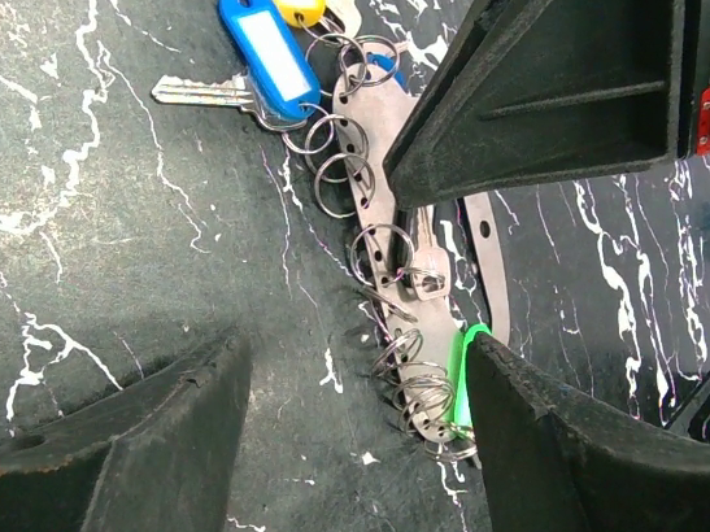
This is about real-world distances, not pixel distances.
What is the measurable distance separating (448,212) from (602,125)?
0.089m

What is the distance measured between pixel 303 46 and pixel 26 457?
173mm

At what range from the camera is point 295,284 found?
0.189m

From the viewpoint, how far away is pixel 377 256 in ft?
0.688

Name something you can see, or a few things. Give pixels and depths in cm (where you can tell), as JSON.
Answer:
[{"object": "green tag", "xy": [460, 374]}, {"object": "keyring", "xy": [380, 205]}, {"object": "blue-tagged key", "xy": [266, 43], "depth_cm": 18.9}]

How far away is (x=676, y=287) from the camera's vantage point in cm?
39.5

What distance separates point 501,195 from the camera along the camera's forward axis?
0.271 meters

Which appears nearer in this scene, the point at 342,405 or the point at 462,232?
the point at 342,405

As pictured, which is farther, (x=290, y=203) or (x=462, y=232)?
(x=462, y=232)

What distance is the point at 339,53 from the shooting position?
21.5cm

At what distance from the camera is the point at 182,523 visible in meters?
0.094

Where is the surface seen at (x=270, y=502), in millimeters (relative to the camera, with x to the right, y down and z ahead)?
(-26, 73, 173)

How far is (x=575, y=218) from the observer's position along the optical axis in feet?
1.030

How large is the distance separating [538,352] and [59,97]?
22.7 centimetres

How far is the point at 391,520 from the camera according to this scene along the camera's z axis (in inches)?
7.96

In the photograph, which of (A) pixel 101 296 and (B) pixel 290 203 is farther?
(B) pixel 290 203

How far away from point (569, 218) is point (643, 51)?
0.556 ft

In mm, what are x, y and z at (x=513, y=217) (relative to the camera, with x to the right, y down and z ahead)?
(78, -24, 275)
